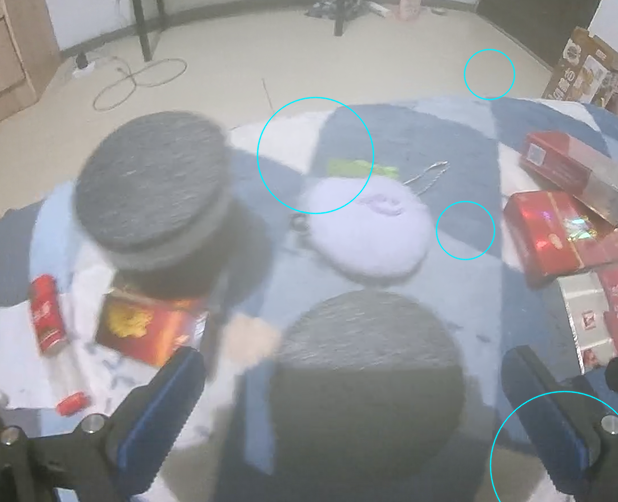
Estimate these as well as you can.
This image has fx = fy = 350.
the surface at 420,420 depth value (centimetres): 11.4
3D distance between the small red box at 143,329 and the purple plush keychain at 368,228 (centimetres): 11.2
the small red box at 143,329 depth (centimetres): 14.1
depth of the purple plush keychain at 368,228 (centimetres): 16.1
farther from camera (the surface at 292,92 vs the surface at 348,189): surface at 292,92
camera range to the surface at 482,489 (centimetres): 12.7
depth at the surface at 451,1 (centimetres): 154.6
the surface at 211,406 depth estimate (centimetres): 14.9
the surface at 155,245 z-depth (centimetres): 11.1
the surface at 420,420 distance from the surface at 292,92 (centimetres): 108.0
